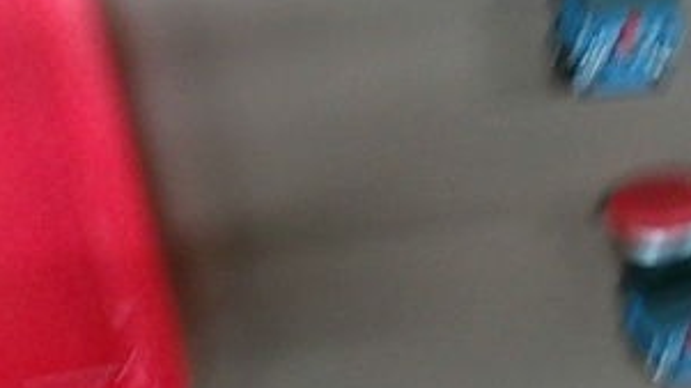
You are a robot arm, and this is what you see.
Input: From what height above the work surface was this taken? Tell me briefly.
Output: The camera is 33.1 cm above the work surface.
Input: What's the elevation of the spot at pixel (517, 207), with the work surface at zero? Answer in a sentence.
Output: Measured up from the work surface, the spot at pixel (517, 207) is at 0.0 cm.
